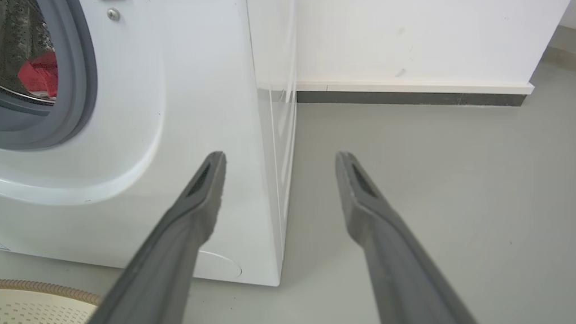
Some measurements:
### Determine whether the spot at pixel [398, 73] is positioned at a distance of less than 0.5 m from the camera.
No.

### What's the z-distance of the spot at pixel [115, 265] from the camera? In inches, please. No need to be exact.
Maybe 19 in.

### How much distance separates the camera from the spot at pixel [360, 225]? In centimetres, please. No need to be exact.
About 9 cm.

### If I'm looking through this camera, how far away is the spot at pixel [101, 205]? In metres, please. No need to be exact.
That's 0.34 m.

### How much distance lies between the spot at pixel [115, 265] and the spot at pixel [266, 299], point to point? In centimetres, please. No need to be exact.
I get 28 cm.

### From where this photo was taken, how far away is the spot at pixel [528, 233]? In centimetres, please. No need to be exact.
I'd estimate 56 cm.

